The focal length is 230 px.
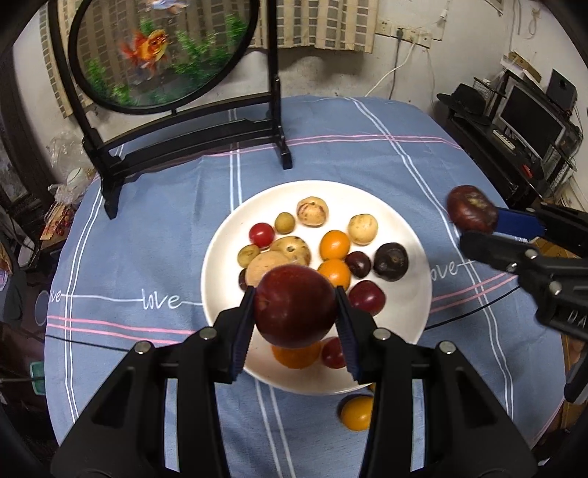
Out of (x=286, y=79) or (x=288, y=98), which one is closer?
(x=288, y=98)

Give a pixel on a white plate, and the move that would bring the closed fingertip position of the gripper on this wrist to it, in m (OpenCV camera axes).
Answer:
[415, 294], offset (0.138, 0.034, 0.092)

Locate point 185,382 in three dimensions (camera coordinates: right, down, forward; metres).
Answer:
(-0.032, 0.044, 0.050)

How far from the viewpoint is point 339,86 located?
0.904 m

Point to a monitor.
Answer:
(529, 117)

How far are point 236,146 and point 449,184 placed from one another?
0.411 meters

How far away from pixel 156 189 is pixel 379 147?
413 mm

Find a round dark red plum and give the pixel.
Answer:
(296,305)

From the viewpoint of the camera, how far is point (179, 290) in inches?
9.46

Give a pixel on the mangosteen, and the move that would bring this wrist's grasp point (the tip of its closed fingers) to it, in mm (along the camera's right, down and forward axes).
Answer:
[472, 209], offset (105, -49, -29)

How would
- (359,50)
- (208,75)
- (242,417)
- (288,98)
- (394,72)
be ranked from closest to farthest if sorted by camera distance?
(242,417) < (208,75) < (288,98) < (359,50) < (394,72)

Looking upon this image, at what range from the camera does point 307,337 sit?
0.093 meters

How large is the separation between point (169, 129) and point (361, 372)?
0.577m

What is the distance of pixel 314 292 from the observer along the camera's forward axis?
96mm

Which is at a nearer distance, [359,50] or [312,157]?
[312,157]

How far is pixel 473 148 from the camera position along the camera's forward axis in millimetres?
763

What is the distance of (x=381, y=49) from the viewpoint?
2.388 ft

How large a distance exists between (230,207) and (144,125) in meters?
0.220

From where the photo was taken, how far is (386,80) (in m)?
0.851

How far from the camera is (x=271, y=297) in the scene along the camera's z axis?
9.4 centimetres

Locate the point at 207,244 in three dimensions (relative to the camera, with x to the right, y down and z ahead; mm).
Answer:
(-111, 15, 277)

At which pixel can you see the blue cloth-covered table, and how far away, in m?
[128,239], 0.281 m
